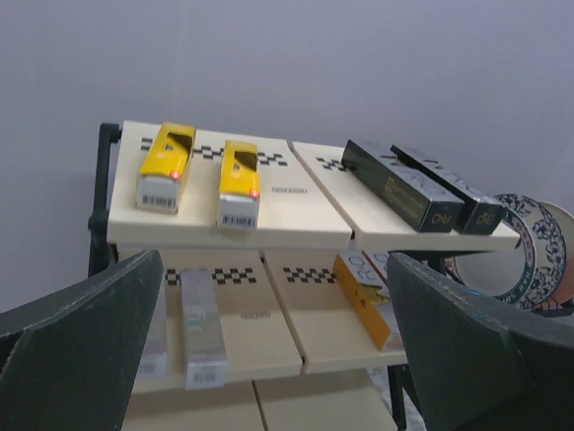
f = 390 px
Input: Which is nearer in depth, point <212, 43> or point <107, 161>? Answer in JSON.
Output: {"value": "point <107, 161>"}
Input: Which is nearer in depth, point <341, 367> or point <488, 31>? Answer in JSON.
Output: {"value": "point <341, 367>"}
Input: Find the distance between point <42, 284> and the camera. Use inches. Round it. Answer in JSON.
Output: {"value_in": 26}
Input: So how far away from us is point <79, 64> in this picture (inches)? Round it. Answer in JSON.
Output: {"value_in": 20}
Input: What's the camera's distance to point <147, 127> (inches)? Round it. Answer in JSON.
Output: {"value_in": 20}
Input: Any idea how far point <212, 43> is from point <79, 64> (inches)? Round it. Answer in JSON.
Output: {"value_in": 7}
